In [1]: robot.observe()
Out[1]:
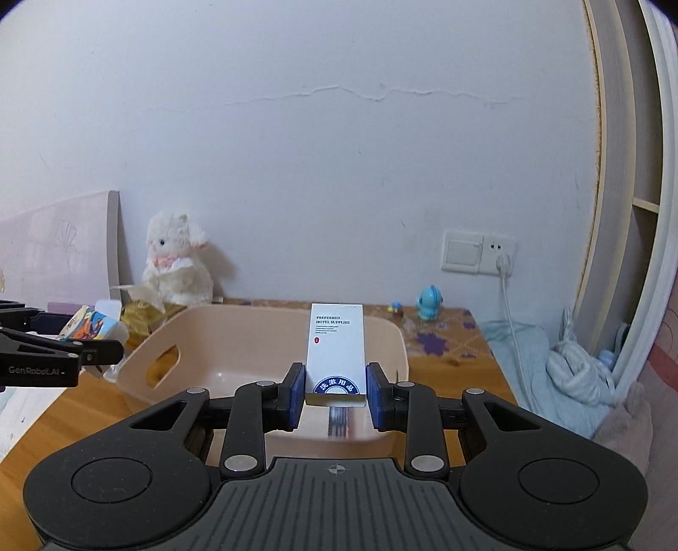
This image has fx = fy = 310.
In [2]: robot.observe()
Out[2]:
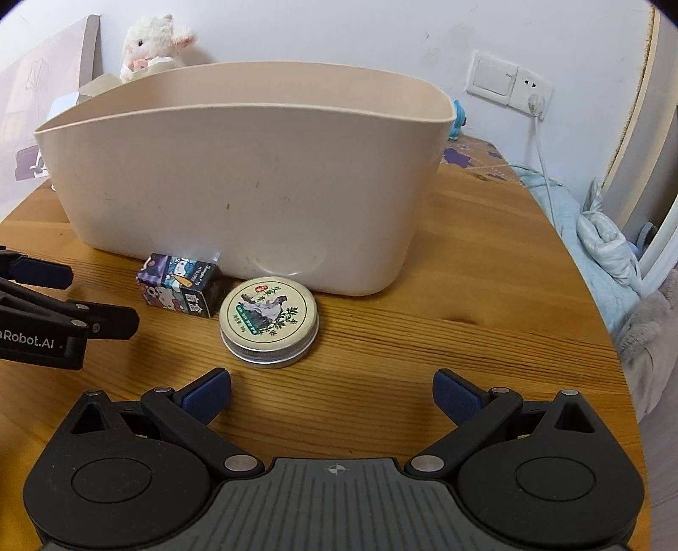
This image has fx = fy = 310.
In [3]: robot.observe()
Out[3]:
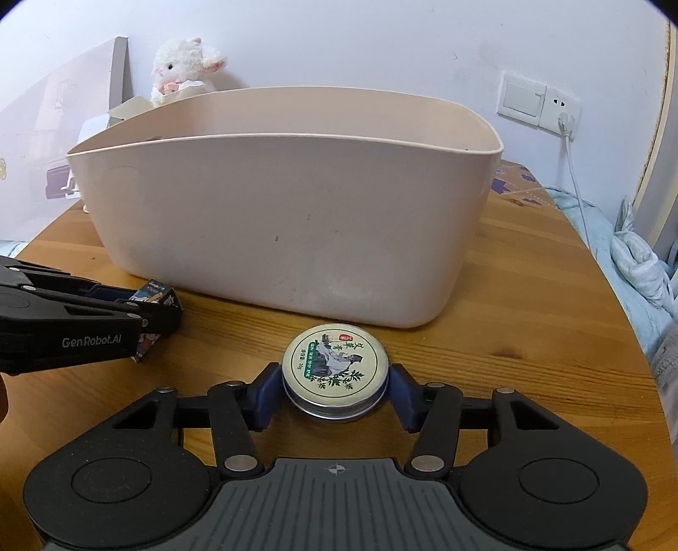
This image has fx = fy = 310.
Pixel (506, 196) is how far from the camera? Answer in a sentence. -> Pixel (506, 196) sits about 37.1 centimeters away.
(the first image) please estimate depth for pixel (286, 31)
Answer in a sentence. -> Pixel (286, 31) sits about 47.6 centimeters away.
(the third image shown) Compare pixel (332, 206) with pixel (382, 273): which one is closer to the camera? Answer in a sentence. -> That would be pixel (332, 206).
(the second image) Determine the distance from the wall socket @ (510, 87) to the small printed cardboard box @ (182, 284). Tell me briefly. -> About 61.7 centimeters apart.
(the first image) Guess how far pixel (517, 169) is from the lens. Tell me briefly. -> Maybe 55.1 centimeters.
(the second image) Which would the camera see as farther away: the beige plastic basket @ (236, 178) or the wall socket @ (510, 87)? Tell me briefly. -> The wall socket.
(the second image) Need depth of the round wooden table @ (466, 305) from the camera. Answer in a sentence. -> It's roughly 21.1 centimeters from the lens.
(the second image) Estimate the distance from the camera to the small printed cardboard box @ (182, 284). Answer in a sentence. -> The camera is 16.8 centimeters from the small printed cardboard box @ (182, 284).
